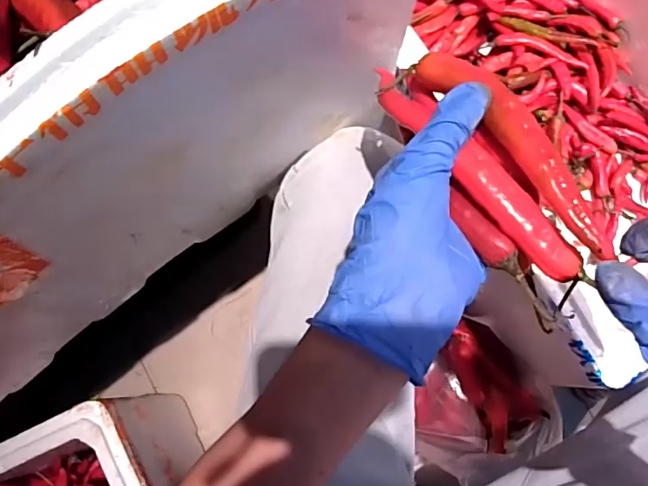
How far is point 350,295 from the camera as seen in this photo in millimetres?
222

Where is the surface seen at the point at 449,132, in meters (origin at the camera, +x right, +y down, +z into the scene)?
(0.058, -0.053, 0.244)

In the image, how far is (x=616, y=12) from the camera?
64.4cm

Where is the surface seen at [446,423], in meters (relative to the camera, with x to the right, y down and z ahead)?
(0.150, 0.228, 0.637)

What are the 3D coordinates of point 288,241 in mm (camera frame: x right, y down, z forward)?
(-27, -1, 411)

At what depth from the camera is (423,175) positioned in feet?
0.77

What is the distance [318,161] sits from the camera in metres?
0.41

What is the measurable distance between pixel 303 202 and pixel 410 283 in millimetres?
200

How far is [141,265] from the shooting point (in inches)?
16.37

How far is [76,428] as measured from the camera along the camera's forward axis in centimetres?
49.9

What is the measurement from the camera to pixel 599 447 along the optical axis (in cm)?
38.6

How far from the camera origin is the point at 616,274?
197 mm

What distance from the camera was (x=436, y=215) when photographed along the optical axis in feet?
0.75
